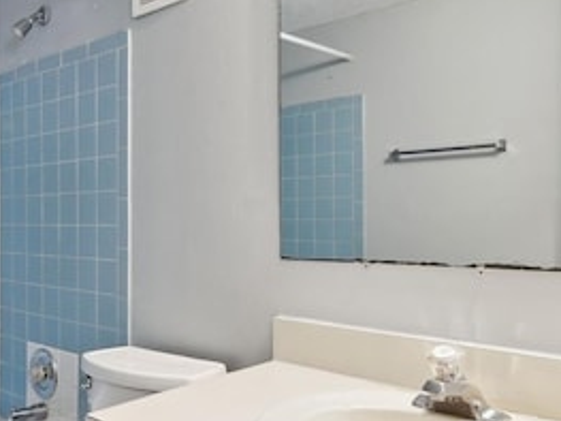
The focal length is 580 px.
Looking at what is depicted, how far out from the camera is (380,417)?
104 cm

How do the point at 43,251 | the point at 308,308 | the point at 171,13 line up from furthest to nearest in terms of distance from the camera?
the point at 43,251 > the point at 171,13 > the point at 308,308

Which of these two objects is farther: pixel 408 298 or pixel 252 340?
pixel 252 340

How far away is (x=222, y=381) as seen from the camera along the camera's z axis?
1184mm

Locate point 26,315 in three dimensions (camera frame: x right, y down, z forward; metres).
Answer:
(-0.99, 0.41, 2.11)

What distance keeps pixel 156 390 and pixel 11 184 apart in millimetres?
1275

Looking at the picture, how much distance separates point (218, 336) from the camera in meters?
1.54

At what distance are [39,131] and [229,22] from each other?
0.96 metres

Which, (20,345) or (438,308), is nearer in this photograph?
(438,308)

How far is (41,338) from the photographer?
2.05m

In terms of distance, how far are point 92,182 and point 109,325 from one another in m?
0.48

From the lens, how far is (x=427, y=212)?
124 centimetres

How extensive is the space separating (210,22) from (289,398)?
3.36 feet

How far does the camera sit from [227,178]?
1.56 meters

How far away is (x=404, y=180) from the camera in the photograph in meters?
1.28

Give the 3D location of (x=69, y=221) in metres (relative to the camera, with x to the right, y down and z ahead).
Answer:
(-0.75, 0.04, 1.97)

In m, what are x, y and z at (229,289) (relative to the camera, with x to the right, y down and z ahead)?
(-0.14, 0.22, 1.54)

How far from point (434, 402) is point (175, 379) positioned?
61 cm

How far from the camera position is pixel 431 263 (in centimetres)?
122

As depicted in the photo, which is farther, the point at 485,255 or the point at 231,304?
the point at 231,304

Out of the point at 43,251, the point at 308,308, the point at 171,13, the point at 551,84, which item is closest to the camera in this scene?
the point at 551,84

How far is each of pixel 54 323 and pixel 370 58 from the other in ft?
4.65

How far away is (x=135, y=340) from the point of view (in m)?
1.74
